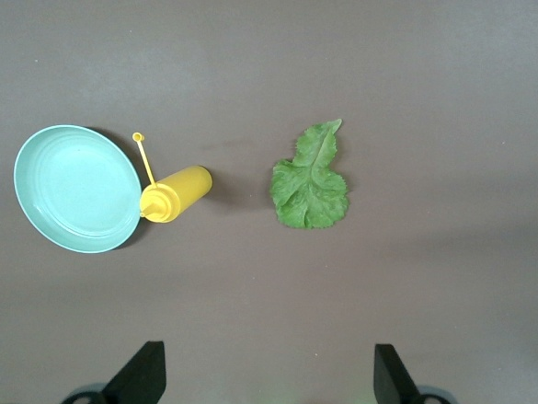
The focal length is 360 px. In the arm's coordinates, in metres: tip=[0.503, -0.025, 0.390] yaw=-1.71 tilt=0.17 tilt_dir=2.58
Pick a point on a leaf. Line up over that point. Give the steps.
Leaf: at (307, 192)
Where the gripper would land: (304, 193)
Offset right in the picture ≈ 0.005 m
Offset up in the picture ≈ 0.002 m
Picture right, in the arm's axes = (cos(yaw), sin(yaw)) = (cos(-1.71), sin(-1.71)) = (-0.139, -0.990)
Picture up, in the arm's axes = (-sin(yaw), cos(yaw)) = (0.990, -0.139)
Move = offset right × picture right + offset up × picture up = 0.005 × (-0.139, -0.990) + 0.002 × (0.990, -0.139) = (0.001, -0.005) m
Target = tip + move = (0.503, -0.025) + (0.001, -0.005) = (0.504, -0.030) m
Length of the move = √(0.001² + (-0.005)²) = 0.005 m
Lined up before the move (within 0.02 m)? 0.005 < 0.02, so yes
